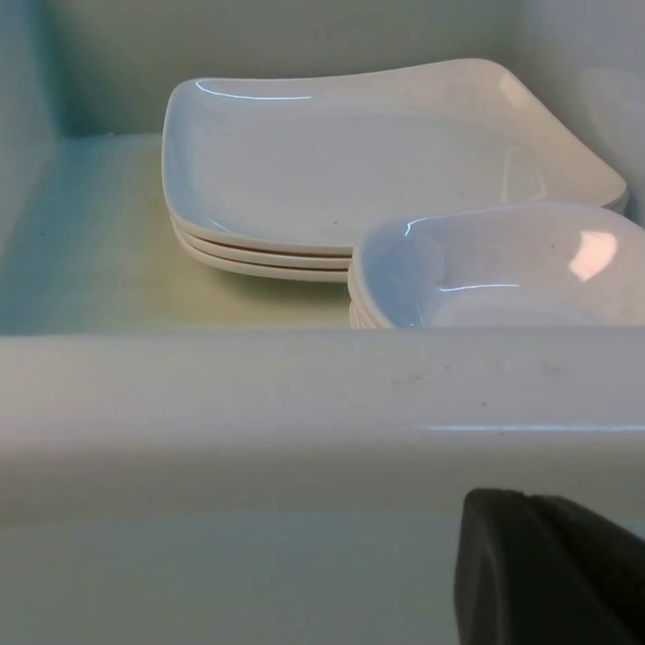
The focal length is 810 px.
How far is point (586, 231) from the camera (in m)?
0.336
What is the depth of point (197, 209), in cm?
42.3
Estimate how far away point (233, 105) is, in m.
0.542
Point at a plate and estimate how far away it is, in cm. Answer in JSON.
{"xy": [308, 158], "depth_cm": 49.1}
